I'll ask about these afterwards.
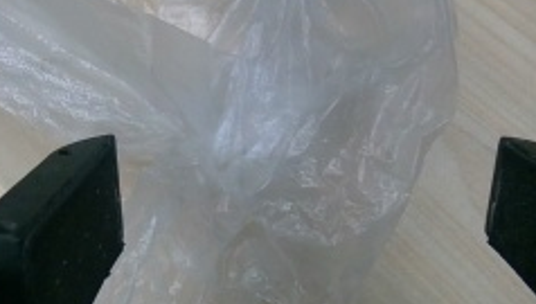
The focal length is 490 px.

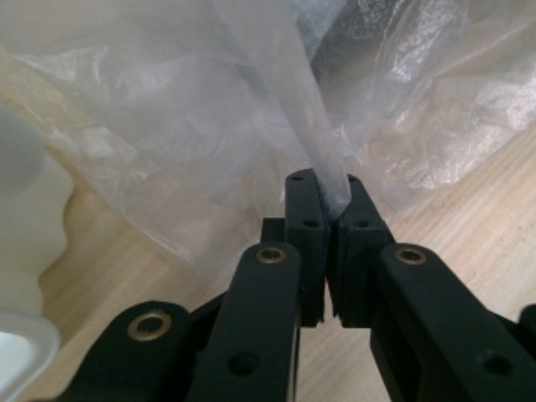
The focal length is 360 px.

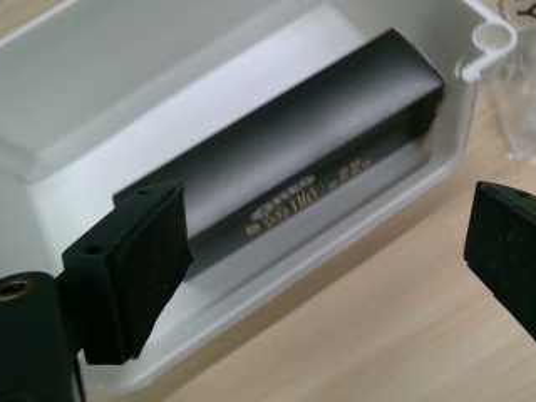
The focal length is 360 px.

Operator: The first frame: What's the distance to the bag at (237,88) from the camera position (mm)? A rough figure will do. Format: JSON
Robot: {"estimate_mm": 177}
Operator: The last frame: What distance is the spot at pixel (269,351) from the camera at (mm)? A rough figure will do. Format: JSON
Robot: {"estimate_mm": 213}
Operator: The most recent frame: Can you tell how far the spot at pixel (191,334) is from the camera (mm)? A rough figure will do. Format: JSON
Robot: {"estimate_mm": 204}
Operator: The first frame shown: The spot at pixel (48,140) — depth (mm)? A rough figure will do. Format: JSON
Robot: {"estimate_mm": 177}
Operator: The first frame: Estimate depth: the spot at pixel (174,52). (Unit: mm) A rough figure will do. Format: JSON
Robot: {"estimate_mm": 181}
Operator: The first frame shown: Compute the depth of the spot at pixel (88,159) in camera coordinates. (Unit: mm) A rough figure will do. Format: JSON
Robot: {"estimate_mm": 82}
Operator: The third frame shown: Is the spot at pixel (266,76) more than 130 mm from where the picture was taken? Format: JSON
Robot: {"estimate": true}
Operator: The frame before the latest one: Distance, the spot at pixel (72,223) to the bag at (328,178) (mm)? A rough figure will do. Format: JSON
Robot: {"estimate_mm": 94}
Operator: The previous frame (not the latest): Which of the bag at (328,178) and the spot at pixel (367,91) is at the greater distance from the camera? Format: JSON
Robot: {"estimate": "spot at pixel (367,91)"}
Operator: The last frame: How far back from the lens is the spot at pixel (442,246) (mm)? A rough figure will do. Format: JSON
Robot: {"estimate_mm": 208}
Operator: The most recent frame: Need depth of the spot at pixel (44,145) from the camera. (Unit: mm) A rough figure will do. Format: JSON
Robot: {"estimate_mm": 301}
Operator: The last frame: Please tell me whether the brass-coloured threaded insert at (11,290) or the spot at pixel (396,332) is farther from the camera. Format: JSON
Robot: {"estimate": "spot at pixel (396,332)"}
